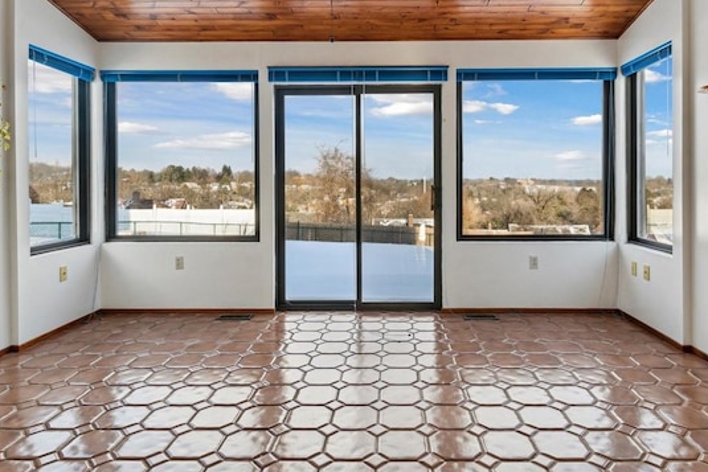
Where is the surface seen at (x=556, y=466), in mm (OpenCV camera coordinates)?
(814, 925, 2143)

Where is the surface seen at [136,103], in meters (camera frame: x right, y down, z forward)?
(-1.96, -1.20, 4.63)

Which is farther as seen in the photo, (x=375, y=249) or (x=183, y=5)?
(x=375, y=249)

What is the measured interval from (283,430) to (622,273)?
3.40 metres

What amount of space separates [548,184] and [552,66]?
1028 millimetres

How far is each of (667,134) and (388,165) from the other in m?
2.17

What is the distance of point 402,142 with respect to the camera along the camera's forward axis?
4660mm

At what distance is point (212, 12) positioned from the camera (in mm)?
4049

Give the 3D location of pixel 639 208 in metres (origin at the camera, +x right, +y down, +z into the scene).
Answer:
(2.38, -0.23, 4.37)

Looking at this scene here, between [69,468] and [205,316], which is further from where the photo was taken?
[205,316]

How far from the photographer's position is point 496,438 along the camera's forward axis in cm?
237

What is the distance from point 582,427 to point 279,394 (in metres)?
1.51

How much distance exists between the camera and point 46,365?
10.8 ft

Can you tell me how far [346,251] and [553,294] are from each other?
1875 millimetres

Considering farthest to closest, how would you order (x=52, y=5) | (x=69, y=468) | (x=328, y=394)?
1. (x=52, y=5)
2. (x=328, y=394)
3. (x=69, y=468)

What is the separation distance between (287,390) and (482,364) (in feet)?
4.11

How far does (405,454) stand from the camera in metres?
2.23

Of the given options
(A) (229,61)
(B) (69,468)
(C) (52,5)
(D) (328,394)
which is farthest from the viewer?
(A) (229,61)

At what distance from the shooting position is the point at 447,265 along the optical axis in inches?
183

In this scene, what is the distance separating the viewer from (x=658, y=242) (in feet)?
13.3

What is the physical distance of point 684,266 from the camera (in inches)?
140

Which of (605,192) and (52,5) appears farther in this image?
(605,192)

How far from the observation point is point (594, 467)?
2.14 meters
